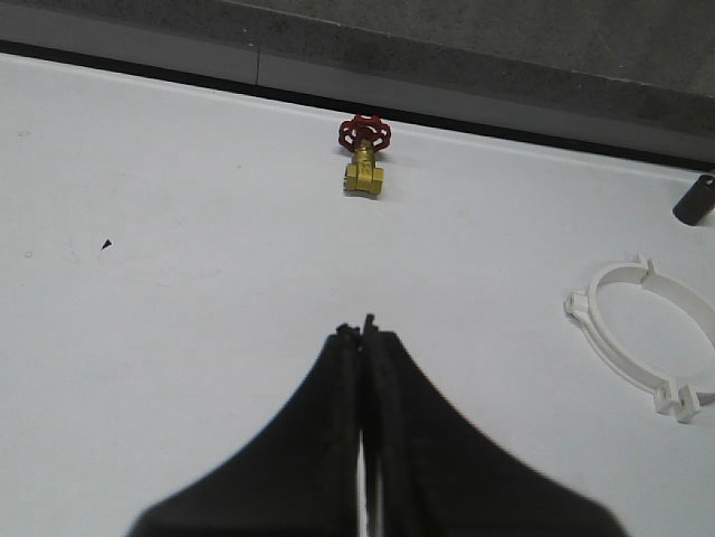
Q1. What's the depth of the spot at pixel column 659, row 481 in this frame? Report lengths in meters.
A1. About 0.373 m.

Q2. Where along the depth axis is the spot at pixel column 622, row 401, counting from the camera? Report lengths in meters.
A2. About 0.412 m.

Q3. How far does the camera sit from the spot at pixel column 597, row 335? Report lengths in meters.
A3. About 0.438 m.

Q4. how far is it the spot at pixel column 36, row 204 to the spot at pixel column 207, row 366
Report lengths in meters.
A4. About 0.196 m.

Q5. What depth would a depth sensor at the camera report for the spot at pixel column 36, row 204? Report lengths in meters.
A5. About 0.427 m.

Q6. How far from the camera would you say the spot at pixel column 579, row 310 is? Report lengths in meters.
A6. About 0.450 m.

